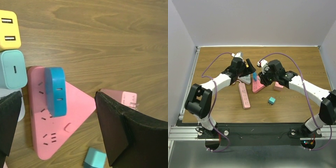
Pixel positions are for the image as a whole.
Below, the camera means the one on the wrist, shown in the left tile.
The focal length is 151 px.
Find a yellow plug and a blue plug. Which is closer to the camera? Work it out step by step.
Yellow plug: pixel (1, 30), depth ≈ 15.1 cm
Blue plug: pixel (55, 90), depth ≈ 18.0 cm
Compare the depths: 15.1 < 18.0
Closer to the camera: yellow plug
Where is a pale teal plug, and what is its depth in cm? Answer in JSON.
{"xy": [6, 69], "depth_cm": 15.7}
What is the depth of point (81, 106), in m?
0.266
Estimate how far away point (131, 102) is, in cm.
32.3
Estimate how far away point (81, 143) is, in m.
0.326
